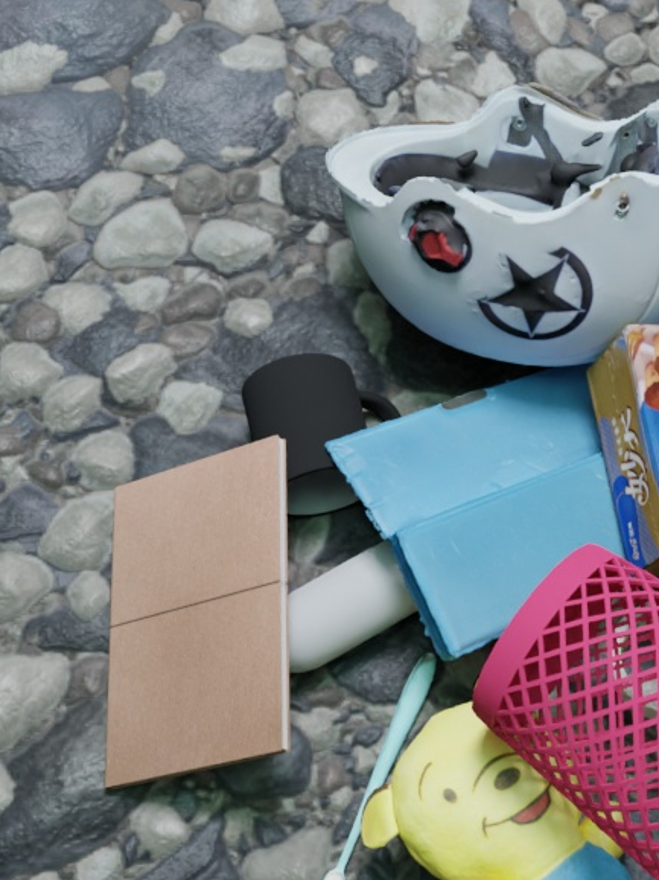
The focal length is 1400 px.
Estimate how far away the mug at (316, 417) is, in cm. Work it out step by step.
Opposite edges: (319, 353), (319, 514)
Physical size ≈ 11.2 cm
Apparent size = 514 − 353 = 161 px
Distance from the camera = focal length × physical size ÷ apparent size = 1400 × 11.2 ÷ 161 = 97.4 cm
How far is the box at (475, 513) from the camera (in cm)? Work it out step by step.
Opposite edges: (335, 463), (587, 380)
Physical size ≈ 17.7 cm
Apparent size = √((587 − 335)² + (463 − 380)²) = 265 px
Distance from the camera = focal length × physical size ÷ apparent size = 1400 × 17.7 ÷ 265 = 93.5 cm
